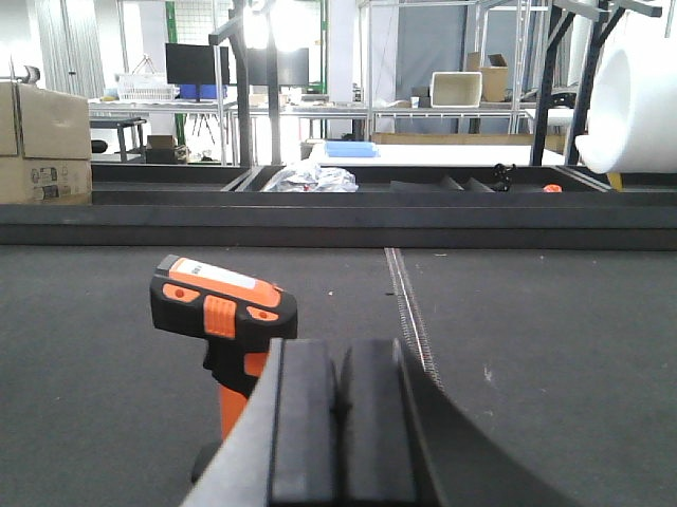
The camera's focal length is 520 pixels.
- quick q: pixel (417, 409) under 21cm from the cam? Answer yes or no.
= yes
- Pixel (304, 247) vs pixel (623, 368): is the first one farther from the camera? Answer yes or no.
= yes
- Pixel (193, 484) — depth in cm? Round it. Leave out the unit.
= 42
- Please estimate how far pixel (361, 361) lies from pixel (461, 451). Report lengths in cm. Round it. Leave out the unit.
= 3
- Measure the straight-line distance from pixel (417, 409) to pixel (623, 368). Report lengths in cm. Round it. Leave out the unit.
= 60
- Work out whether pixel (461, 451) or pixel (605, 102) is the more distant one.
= pixel (605, 102)
